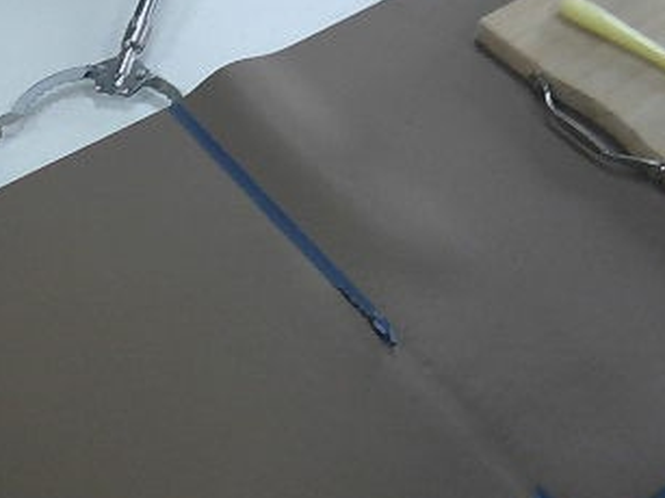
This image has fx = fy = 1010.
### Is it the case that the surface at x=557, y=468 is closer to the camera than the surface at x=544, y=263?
Yes.

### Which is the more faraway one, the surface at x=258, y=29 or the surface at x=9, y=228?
The surface at x=258, y=29.

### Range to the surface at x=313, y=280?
~60.4 cm.

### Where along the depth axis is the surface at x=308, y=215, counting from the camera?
~63.7 cm.

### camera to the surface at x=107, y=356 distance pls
~56.7 cm.

